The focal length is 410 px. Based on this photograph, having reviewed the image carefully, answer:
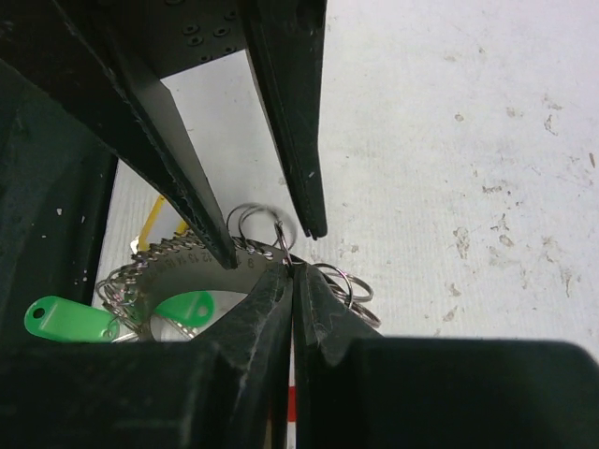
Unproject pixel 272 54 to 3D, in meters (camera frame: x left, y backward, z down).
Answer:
(0.007, -0.103, -0.043)

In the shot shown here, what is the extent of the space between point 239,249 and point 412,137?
0.587ft

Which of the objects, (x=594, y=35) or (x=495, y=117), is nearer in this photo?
(x=495, y=117)

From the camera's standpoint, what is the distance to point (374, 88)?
0.307 m

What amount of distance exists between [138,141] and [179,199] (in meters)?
0.022

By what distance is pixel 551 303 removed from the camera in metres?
0.263

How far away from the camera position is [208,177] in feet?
0.860

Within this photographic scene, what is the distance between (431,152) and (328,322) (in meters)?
0.235

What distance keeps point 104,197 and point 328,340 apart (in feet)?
0.703

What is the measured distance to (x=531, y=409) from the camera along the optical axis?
31 mm

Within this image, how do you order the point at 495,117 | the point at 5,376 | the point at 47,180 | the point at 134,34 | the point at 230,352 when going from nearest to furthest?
1. the point at 5,376
2. the point at 230,352
3. the point at 134,34
4. the point at 47,180
5. the point at 495,117

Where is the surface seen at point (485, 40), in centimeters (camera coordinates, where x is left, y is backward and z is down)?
(-15.8, -34.3, -15.7)

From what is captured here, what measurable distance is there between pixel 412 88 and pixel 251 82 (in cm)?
12.3

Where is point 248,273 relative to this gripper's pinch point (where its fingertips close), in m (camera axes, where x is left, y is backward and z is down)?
(0.021, -0.037, 0.004)

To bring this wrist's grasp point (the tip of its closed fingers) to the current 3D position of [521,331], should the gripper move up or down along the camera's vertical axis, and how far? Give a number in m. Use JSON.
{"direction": "down", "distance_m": 0.049}

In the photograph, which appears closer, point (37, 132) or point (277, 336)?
point (277, 336)

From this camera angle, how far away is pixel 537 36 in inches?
13.92

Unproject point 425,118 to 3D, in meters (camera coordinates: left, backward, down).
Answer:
(-0.094, -0.304, -0.080)

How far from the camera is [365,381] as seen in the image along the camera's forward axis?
0.034 m

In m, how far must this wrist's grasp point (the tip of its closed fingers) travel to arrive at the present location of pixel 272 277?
0.024

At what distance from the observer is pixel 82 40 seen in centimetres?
8.8

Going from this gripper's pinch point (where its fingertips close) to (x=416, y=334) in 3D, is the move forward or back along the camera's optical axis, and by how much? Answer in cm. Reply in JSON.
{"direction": "forward", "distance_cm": 9.4}

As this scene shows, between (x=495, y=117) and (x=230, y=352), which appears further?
(x=495, y=117)

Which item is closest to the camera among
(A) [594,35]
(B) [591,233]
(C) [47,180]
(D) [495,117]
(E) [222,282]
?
(E) [222,282]

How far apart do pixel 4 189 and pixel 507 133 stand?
0.346m

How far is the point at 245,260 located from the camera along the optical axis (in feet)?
0.583

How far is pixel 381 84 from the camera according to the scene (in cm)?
31.0
